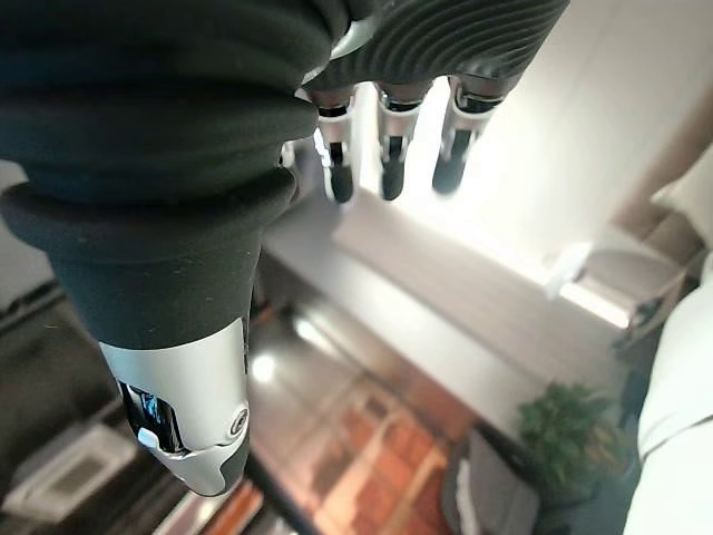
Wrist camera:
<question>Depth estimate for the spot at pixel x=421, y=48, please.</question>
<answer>About 0.082 m.</answer>
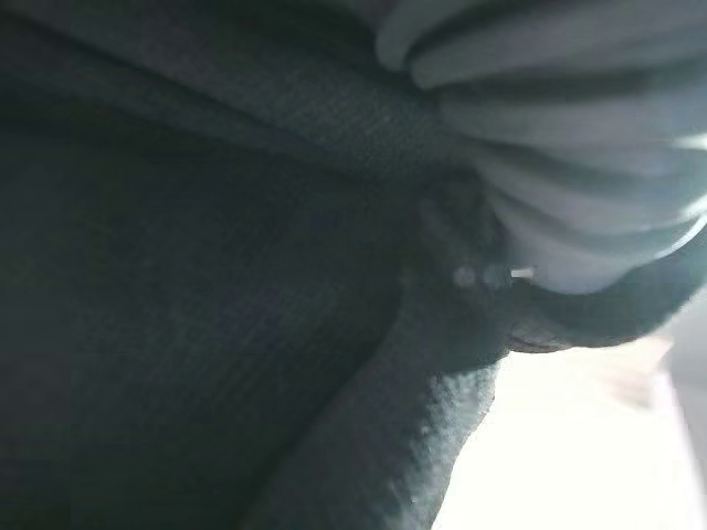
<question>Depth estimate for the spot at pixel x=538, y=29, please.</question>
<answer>About 0.076 m.</answer>
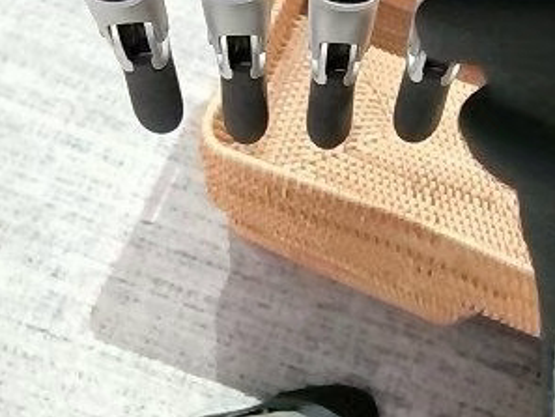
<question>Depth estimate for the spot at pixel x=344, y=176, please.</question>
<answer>About 0.554 m.</answer>
